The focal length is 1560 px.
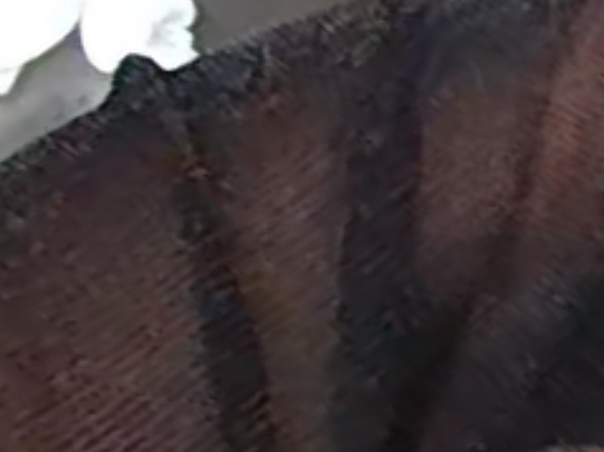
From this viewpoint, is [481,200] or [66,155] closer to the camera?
[481,200]

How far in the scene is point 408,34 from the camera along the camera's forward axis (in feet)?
0.684

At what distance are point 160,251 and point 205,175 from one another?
0.040 ft

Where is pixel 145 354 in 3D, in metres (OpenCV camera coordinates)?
(-0.020, 0.017, 0.199)

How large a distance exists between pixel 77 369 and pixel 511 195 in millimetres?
59

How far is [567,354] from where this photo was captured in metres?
0.199

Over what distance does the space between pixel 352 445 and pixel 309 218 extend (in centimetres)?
3.0

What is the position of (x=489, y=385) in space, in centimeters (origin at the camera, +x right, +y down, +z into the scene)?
(2.4, 2.1, 20.0)

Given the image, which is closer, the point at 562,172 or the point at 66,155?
the point at 562,172

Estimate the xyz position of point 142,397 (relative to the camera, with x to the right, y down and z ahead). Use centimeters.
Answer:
(-2.0, 2.2, 19.8)

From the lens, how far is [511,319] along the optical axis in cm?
19.7

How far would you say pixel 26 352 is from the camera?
7.75 inches

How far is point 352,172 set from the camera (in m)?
0.205

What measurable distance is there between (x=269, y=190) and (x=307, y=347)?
0.070 feet

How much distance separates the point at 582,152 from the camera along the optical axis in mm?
190

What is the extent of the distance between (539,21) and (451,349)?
44 mm

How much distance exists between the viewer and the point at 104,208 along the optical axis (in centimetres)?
21.0

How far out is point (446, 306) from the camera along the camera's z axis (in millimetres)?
202

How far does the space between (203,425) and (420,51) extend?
5.7 centimetres

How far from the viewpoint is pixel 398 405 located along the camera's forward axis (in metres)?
0.204
